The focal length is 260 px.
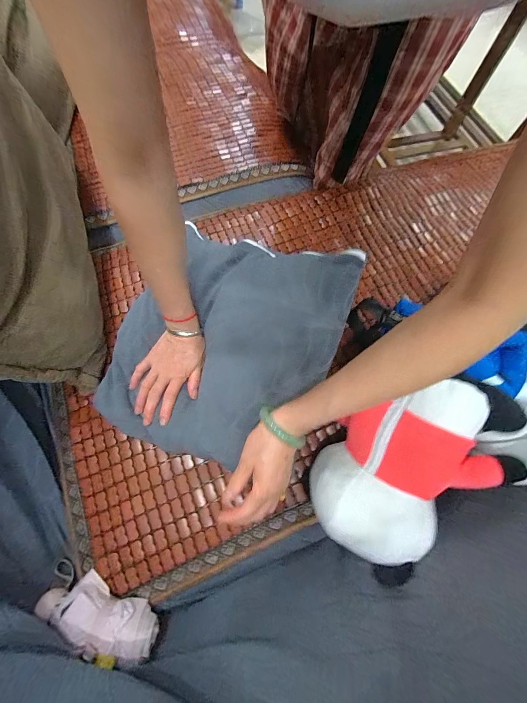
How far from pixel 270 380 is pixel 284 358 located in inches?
1.48

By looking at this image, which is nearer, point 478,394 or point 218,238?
point 478,394

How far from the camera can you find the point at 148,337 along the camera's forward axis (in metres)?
0.457

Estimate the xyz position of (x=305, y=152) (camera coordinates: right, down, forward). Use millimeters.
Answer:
(128, -609, 808)

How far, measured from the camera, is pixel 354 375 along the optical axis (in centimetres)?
27.2

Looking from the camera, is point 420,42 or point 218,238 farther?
point 218,238

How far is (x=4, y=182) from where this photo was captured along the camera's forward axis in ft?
1.202

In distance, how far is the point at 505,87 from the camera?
3.617 ft

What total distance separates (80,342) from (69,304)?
62 millimetres

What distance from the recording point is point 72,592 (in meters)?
0.376

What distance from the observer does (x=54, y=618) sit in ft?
1.162

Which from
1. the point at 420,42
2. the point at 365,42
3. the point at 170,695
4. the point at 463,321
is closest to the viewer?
the point at 463,321

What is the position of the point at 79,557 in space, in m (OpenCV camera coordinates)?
(-0.285, 0.319, 0.409)

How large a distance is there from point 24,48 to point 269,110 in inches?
23.80

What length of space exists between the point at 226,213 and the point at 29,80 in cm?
56.3

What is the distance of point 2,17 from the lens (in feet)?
1.918

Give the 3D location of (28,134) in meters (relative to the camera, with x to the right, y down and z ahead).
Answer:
(-0.390, -0.360, 0.438)

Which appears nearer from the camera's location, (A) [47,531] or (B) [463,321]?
(B) [463,321]

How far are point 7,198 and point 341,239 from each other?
22.59 inches

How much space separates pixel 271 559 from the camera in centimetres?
44.0

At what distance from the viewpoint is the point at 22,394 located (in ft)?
1.534

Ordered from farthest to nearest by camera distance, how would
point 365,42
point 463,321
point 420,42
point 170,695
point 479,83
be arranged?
1. point 479,83
2. point 365,42
3. point 420,42
4. point 170,695
5. point 463,321

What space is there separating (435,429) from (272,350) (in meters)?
0.225
